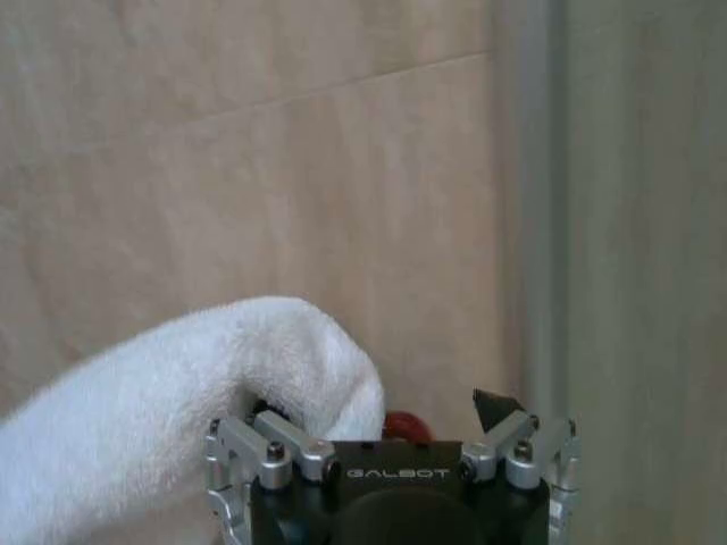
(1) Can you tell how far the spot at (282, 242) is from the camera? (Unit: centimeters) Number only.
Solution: 28.4
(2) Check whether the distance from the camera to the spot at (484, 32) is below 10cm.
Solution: Nope.
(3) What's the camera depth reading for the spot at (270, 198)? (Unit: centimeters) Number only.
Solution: 27.7
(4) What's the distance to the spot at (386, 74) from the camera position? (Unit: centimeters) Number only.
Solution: 25.0
